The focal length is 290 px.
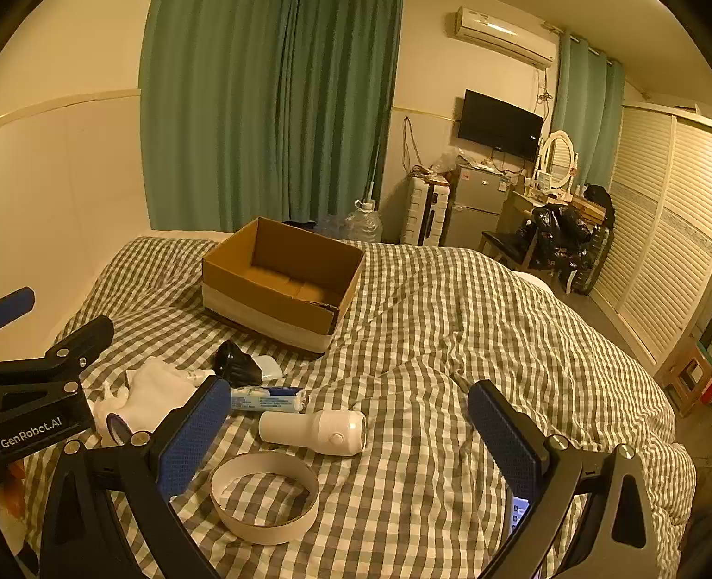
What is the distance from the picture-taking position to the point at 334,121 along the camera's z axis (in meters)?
2.093

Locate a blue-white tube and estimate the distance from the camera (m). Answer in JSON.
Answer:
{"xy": [267, 398], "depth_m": 0.253}

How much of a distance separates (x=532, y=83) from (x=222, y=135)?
2.473 metres

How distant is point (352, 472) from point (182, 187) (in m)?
1.388

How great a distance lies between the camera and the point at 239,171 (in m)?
1.615

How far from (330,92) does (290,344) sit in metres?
2.290

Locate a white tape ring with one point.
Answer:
(265,495)

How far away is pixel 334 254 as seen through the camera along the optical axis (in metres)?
0.529

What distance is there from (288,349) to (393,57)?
2.390m

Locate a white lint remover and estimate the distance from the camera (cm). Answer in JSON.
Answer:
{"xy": [314, 433], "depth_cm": 22.1}

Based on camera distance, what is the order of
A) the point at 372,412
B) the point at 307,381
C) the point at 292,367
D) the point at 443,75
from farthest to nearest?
1. the point at 443,75
2. the point at 292,367
3. the point at 307,381
4. the point at 372,412

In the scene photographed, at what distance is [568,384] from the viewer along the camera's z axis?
13.90 inches

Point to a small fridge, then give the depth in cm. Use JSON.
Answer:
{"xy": [473, 208], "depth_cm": 193.0}

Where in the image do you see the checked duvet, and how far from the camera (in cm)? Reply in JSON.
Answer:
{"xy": [466, 333], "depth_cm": 44.9}

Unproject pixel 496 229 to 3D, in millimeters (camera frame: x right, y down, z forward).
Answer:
(1095, -476, 2004)

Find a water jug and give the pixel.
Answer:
(362,222)

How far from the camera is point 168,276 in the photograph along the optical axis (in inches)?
21.01

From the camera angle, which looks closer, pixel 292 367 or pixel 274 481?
pixel 274 481

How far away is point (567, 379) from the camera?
14.20 inches

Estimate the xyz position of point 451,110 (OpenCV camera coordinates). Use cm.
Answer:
(78.4, -146.6, 189.6)

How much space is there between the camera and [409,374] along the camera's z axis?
351 mm

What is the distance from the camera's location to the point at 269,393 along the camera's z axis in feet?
0.839
